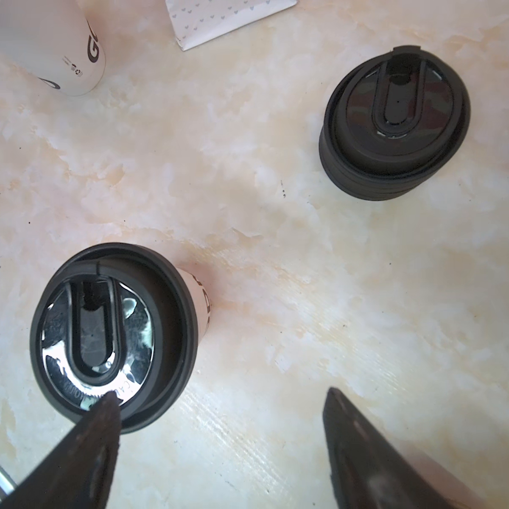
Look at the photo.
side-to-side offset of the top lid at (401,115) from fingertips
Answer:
11.7 cm to the right.
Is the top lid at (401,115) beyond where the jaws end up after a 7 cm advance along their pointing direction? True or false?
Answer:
True.
